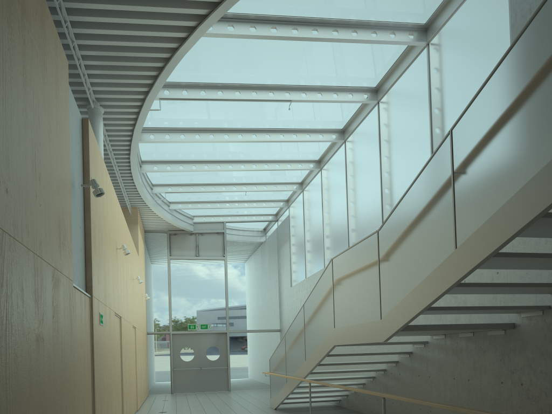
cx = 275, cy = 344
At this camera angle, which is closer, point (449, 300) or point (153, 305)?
point (449, 300)

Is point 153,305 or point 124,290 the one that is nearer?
point 124,290

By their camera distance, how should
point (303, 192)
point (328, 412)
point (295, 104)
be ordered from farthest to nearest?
point (303, 192) > point (328, 412) > point (295, 104)

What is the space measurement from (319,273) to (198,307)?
18.5ft

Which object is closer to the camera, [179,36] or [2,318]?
[2,318]

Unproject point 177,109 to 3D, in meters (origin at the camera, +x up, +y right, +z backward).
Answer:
(4.37, -1.84, -8.54)

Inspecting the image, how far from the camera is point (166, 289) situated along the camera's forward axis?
15.9 metres

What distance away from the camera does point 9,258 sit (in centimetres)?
261

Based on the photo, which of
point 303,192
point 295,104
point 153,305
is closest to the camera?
point 295,104

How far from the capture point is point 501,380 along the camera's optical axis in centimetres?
547

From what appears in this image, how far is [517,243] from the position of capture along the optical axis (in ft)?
16.9

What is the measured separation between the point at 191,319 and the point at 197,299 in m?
0.71

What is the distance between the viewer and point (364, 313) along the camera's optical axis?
5526 mm

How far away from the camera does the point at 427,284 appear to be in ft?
13.5

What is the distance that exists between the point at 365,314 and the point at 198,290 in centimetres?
1143

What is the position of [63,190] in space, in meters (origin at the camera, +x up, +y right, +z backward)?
(1.34, -1.85, -3.99)

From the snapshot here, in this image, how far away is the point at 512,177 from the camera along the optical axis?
121 inches

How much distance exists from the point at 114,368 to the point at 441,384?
4.90 metres

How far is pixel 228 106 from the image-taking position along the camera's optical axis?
28.2 ft

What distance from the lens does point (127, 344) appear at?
9044 millimetres

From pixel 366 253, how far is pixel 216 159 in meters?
7.16

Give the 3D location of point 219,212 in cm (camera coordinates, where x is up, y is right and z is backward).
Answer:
(459, -197, -1599)

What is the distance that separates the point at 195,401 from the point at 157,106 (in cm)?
755
